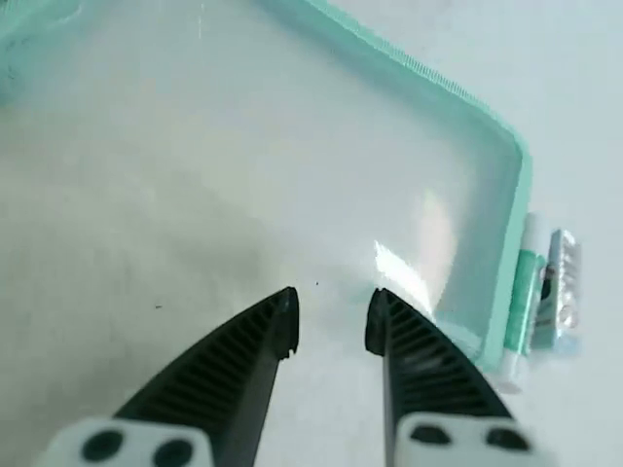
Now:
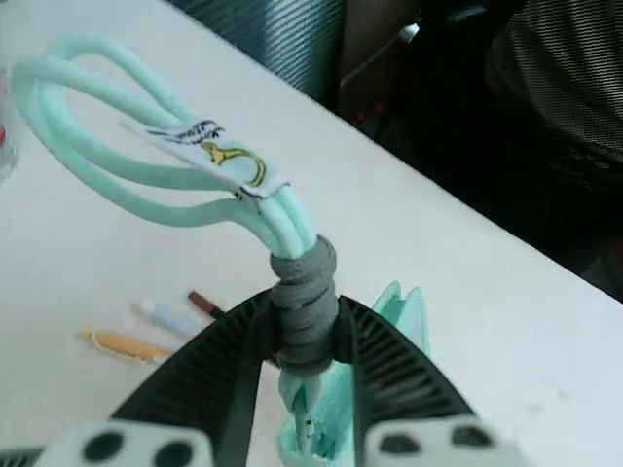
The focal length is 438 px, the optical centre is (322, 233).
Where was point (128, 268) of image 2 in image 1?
out of view
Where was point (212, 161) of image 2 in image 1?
out of view
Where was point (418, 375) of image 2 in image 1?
on the gripper
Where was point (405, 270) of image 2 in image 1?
out of view
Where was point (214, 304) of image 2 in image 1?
out of view
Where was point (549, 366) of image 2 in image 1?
out of view
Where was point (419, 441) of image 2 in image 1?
on the gripper
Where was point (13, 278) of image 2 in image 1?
out of view
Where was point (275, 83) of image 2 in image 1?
out of view
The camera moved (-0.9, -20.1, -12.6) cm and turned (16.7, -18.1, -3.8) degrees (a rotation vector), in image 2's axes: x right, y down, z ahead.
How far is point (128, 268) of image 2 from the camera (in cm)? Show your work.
In image 1: out of view, so can't triangulate
Estimated depth ≈ 40.6 cm
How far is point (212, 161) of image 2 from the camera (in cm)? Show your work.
In image 1: out of view, so can't triangulate
Estimated depth ≈ 10.5 cm
